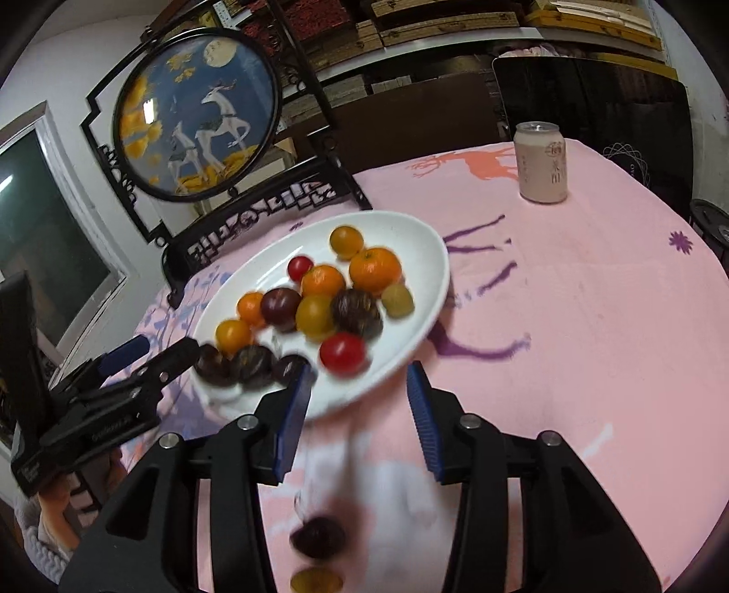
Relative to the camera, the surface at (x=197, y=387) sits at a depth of 19.2 cm.
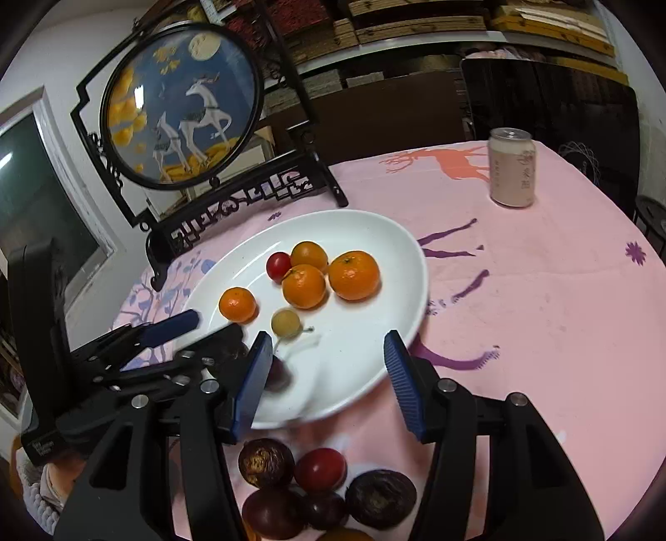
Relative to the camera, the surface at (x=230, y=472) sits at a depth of 14.3 cm.
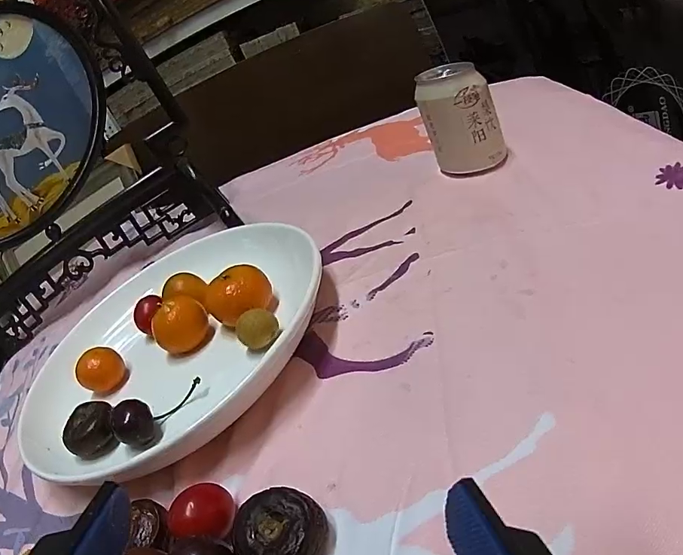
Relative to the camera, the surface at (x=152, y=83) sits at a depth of 46.3 cm.
